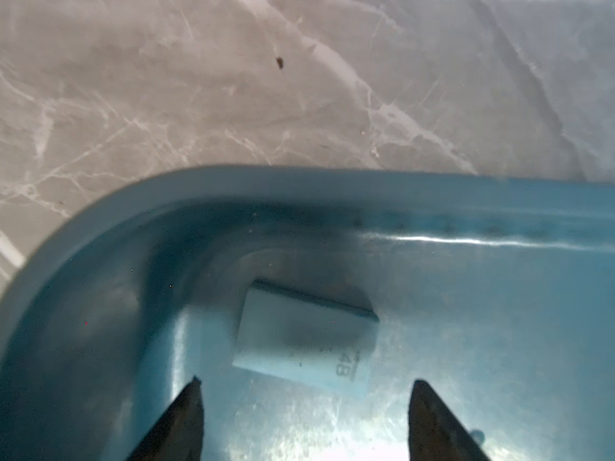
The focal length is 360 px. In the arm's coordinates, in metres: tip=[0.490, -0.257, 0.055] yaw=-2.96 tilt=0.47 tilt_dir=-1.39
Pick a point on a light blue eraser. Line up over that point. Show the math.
Light blue eraser: pixel (304, 332)
Where the gripper would land: (309, 366)
Gap right in the image ≈ -0.001 m
Gap up in the image ≈ 0.010 m
Image right, in the arm's axes = (cos(yaw), sin(yaw)) = (cos(-2.96), sin(-2.96)) = (-0.984, -0.181)
Image up, in the arm's axes = (-sin(yaw), cos(yaw)) = (0.181, -0.984)
Move = gap right * image right + gap up * image up = -0.001 * (-0.984, -0.181) + 0.010 * (0.181, -0.984) = (0.003, -0.010) m
Target = tip + move = (0.490, -0.257) + (0.003, -0.010) = (0.493, -0.267) m
Distance to move = sqrt(0.003^2 + (-0.010)^2) = 0.010 m
Already lined up (within 0.02 m)? 0.010 < 0.02, so yes
